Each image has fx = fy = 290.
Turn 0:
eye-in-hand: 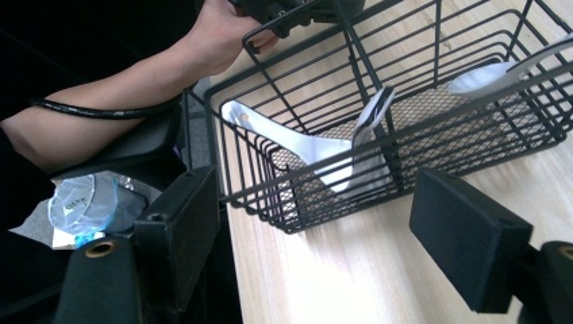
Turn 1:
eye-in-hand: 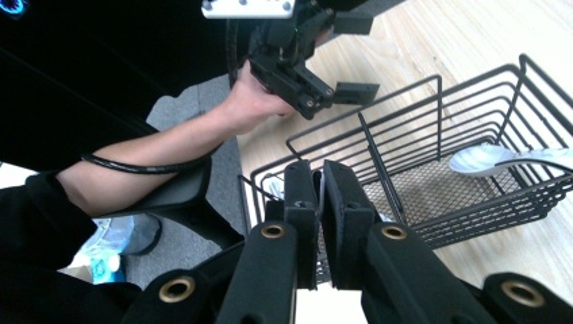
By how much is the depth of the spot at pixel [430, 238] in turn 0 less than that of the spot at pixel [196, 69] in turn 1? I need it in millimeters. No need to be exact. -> 1220
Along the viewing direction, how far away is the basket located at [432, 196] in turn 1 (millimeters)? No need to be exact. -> 297
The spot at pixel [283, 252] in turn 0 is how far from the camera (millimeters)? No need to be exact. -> 267
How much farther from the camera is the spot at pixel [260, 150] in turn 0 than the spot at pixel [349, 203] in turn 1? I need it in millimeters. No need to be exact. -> 179
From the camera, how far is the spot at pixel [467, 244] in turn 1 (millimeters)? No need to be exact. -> 268
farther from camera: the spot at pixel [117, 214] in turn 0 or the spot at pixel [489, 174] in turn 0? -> spot at pixel [117, 214] in turn 0
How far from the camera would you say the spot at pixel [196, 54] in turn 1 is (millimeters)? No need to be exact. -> 1236
